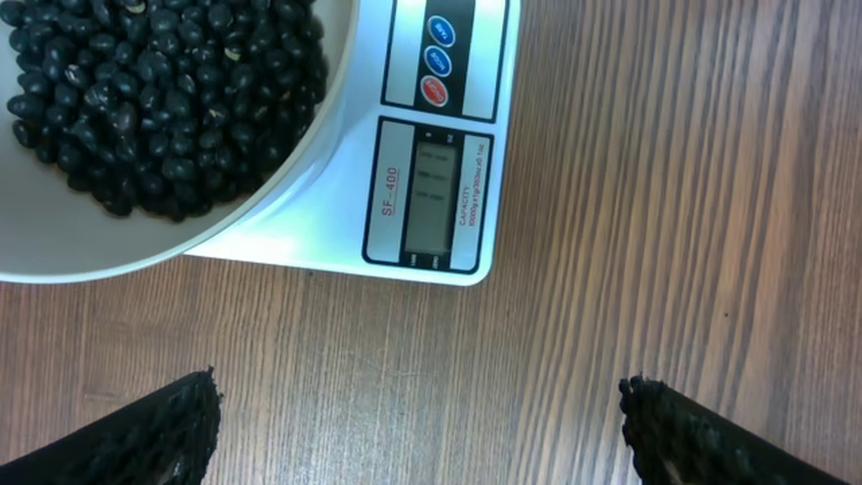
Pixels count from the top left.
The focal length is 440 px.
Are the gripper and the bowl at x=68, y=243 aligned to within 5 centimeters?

Nope

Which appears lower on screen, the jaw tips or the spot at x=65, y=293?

The jaw tips

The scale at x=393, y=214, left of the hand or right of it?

left

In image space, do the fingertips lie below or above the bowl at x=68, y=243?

Below

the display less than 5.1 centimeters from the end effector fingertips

Nope

